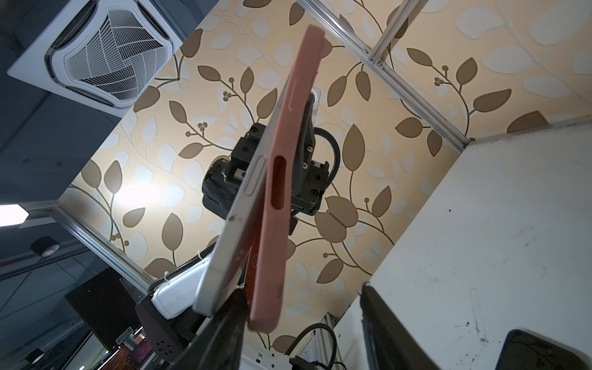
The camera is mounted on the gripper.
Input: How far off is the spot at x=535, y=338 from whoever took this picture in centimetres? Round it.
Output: About 27 centimetres.
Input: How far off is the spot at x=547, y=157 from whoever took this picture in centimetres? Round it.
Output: About 43 centimetres.
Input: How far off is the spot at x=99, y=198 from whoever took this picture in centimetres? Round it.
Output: About 68 centimetres.
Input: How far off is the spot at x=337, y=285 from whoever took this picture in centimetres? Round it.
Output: About 73 centimetres.
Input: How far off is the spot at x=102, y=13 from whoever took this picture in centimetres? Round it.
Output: About 145 centimetres.
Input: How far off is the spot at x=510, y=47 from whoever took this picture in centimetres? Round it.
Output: About 43 centimetres.
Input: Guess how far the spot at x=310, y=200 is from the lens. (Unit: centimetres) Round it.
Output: About 22 centimetres.
